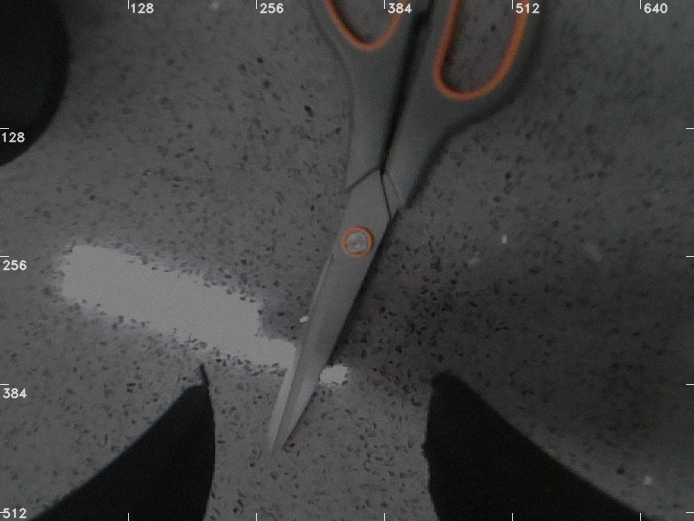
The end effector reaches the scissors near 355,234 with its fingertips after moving 11 mm right, 13 mm up and 88 mm forward.
